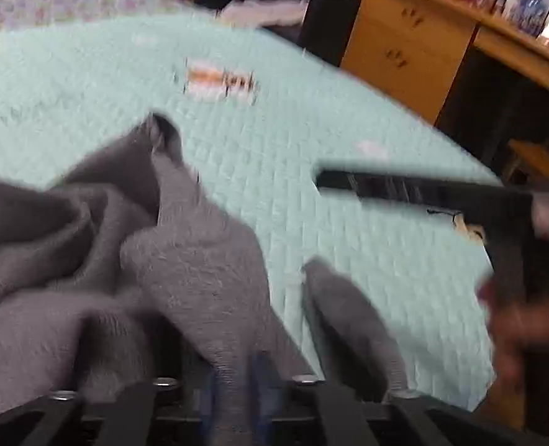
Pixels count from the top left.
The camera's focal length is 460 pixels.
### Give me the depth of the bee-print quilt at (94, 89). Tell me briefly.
It's about 56.6 cm away.

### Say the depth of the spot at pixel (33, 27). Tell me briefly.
The spot at pixel (33, 27) sits about 76.0 cm away.

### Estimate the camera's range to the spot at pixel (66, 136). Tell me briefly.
I'd estimate 46.0 cm.

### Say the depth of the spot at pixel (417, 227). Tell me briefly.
About 47.5 cm from the camera.

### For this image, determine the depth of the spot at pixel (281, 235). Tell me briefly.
I'd say 40.7 cm.

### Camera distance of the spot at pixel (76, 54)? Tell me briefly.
66.1 cm.

